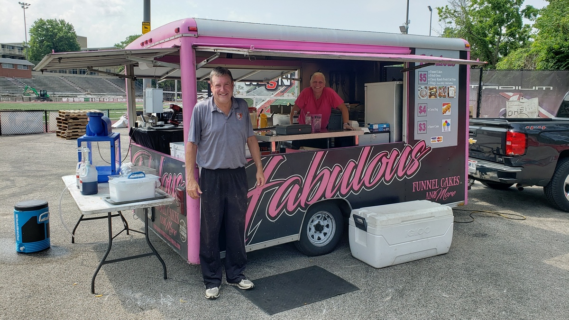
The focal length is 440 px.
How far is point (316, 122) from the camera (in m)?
5.176
